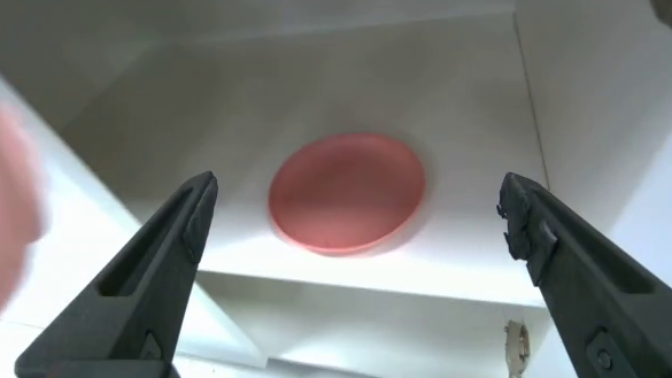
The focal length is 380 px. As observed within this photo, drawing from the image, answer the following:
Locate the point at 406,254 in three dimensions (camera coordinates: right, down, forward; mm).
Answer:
(65, 62, 352)

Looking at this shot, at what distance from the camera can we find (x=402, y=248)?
357mm

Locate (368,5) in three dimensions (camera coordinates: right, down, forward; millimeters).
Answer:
(55, -315, 642)

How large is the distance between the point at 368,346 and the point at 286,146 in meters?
0.335

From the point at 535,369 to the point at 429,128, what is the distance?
0.922 feet

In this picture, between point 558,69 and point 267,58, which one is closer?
point 558,69

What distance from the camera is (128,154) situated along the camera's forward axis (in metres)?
0.554

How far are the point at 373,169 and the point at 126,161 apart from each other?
37.1 centimetres

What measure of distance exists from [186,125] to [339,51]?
0.263 m

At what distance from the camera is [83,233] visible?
355 mm

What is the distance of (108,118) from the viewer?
24.96 inches

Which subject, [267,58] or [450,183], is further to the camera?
[267,58]

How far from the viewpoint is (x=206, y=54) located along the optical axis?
27.35 inches

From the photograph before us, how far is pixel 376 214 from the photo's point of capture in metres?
0.372

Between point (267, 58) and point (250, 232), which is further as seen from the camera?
point (267, 58)

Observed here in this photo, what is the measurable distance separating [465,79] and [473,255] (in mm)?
259

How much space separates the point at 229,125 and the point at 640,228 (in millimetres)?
477

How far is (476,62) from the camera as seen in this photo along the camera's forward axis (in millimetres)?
506

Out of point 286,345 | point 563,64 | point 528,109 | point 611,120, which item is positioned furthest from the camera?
point 286,345

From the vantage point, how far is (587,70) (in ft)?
0.859

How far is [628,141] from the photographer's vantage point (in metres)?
0.201

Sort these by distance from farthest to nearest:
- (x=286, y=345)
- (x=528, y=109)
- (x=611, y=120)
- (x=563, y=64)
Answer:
(x=286, y=345), (x=528, y=109), (x=563, y=64), (x=611, y=120)

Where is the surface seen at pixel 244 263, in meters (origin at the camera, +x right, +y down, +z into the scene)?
(-0.095, 0.077, 0.385)
